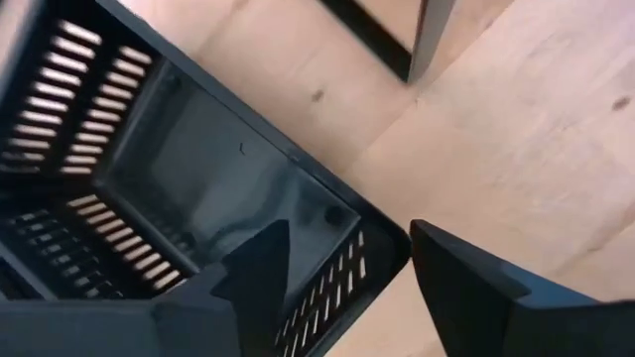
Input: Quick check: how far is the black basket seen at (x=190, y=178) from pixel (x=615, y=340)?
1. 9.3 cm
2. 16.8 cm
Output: 2
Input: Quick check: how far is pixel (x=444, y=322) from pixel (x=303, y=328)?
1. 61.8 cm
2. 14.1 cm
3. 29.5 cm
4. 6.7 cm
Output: 4
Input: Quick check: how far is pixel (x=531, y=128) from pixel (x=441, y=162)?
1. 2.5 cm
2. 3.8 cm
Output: 2
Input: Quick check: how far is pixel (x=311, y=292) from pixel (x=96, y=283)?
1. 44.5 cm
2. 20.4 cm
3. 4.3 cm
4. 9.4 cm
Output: 4
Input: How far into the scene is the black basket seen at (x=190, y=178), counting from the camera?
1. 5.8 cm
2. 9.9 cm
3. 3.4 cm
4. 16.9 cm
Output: 4
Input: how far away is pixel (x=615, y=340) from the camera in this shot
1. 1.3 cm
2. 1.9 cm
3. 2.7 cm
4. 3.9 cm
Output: 4
